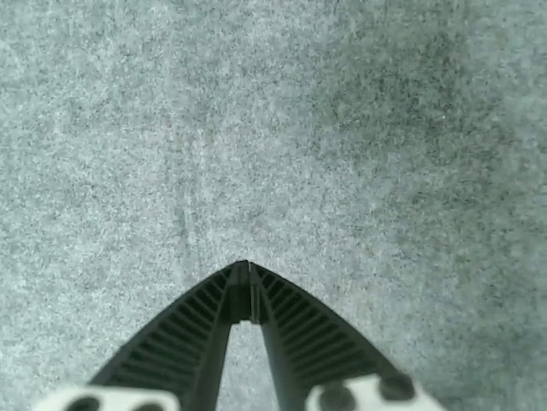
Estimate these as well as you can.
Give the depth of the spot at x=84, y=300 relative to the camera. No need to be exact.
~24 centimeters.
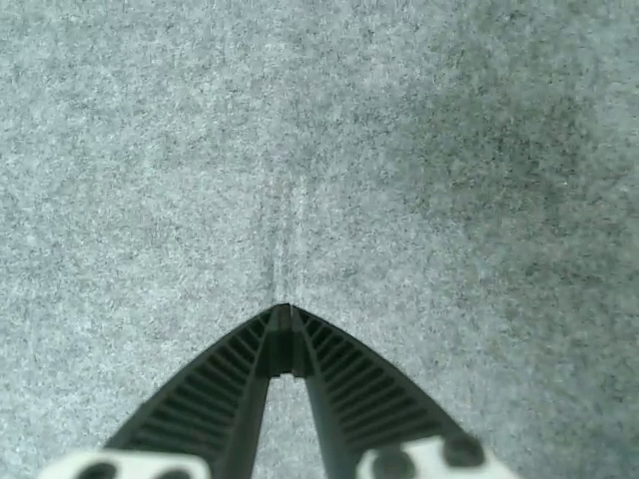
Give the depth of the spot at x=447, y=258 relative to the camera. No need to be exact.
~23 centimeters.
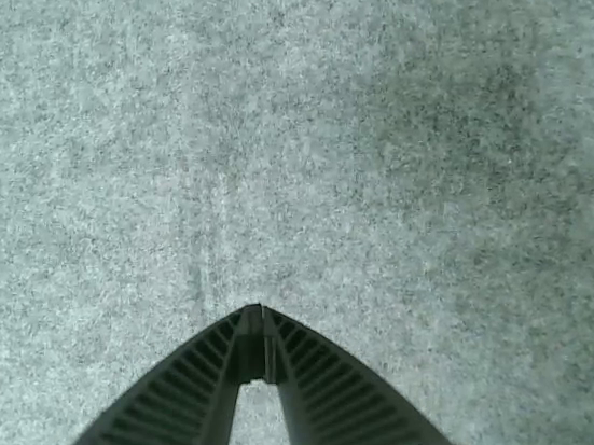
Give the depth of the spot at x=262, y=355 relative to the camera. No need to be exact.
~12 centimeters.
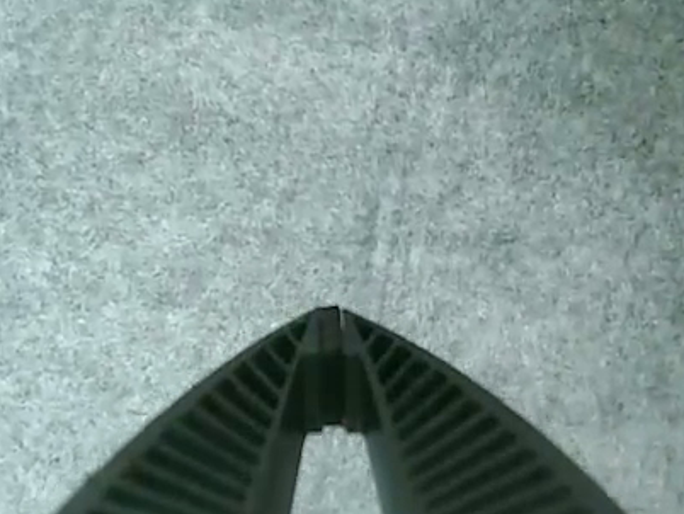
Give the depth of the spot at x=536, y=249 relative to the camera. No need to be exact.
~24 centimeters.
